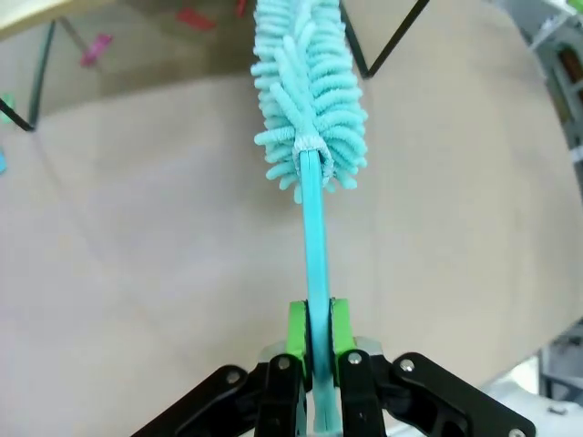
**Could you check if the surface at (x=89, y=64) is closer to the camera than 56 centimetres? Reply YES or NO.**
YES

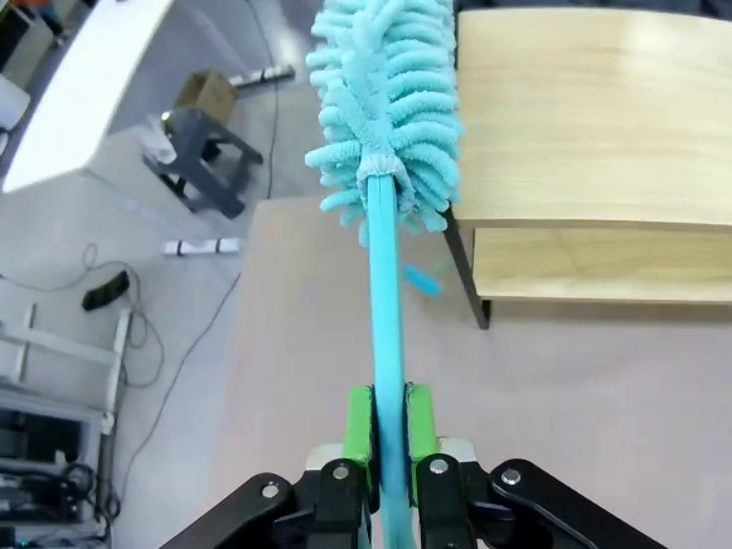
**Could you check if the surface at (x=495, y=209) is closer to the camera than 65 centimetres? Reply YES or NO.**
YES

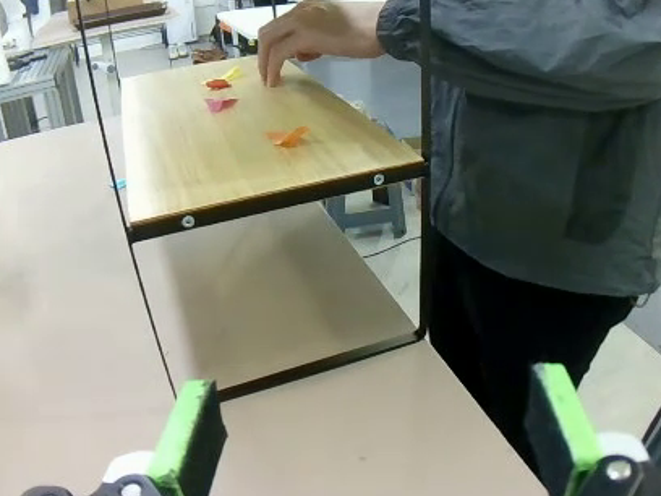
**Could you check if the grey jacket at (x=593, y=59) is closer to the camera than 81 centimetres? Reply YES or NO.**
YES

